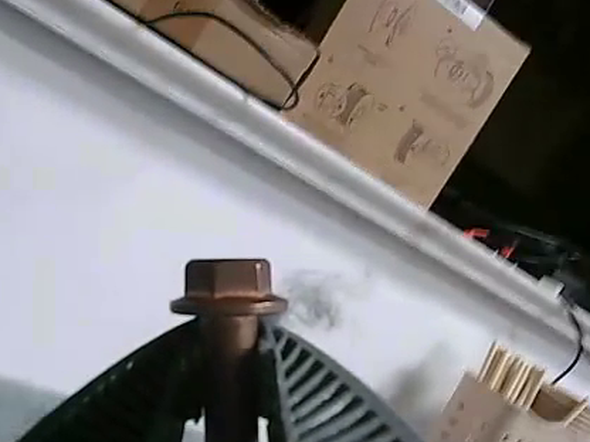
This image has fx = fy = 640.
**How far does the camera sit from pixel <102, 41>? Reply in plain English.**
The camera is separated from pixel <102, 41> by 15.6 in.

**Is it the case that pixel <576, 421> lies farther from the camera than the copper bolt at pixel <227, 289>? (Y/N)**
Y

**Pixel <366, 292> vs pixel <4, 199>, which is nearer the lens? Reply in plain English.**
In this photo, of pixel <366, 292> and pixel <4, 199>, the one closer to the camera is pixel <4, 199>.

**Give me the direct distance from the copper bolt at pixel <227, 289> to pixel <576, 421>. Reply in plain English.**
In the real scene, the copper bolt at pixel <227, 289> and pixel <576, 421> are separated by 22.7 in, point to point.

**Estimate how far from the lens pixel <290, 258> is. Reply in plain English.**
From the viewpoint of this photo, pixel <290, 258> is 21.5 in away.

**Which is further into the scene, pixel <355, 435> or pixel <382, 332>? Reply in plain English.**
Of pixel <355, 435> and pixel <382, 332>, the one farther from the camera is pixel <382, 332>.

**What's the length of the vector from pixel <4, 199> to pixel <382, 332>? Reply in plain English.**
The Euclidean distance from pixel <4, 199> to pixel <382, 332> measures 14.4 in.

